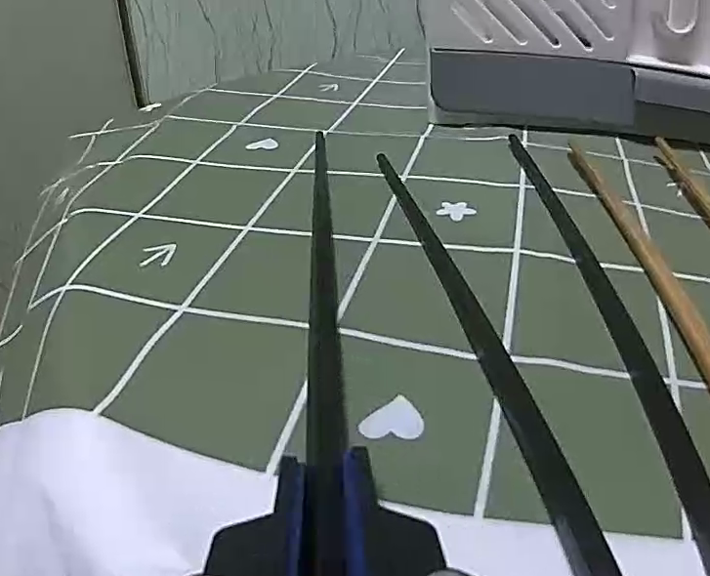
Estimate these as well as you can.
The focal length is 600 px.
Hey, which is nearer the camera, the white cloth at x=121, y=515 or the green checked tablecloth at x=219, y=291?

white cloth

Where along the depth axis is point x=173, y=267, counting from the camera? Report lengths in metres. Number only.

0.197

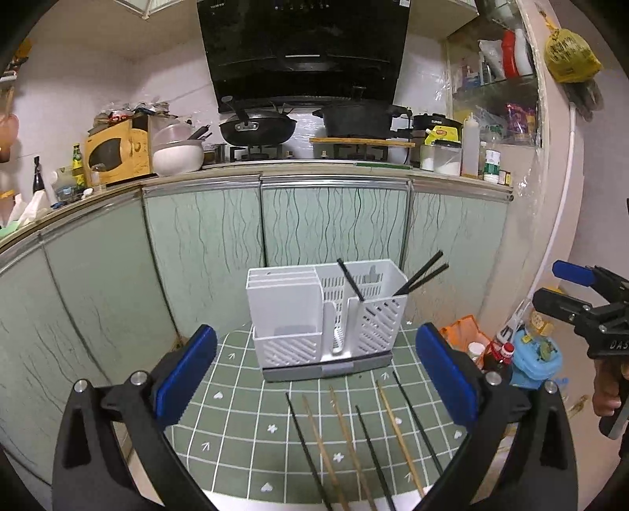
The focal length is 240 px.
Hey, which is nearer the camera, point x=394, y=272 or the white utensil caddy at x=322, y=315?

white utensil caddy at x=322, y=315

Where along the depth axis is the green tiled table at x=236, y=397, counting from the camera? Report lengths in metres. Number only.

0.343

